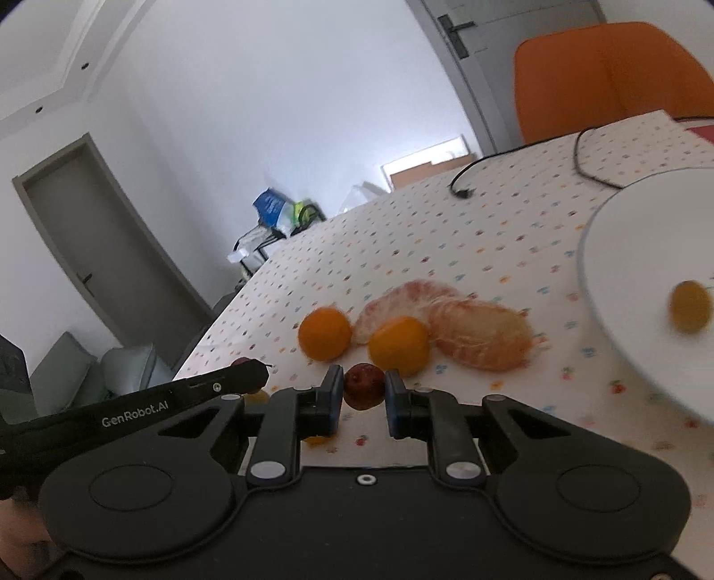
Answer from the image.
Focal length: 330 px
Query: Planning a pinch grasp on the small orange fruit near (325, 331): how wide is it (inches)? Reply in plain English.
Result: The estimated width of the small orange fruit near (325, 331) is 1.7 in.
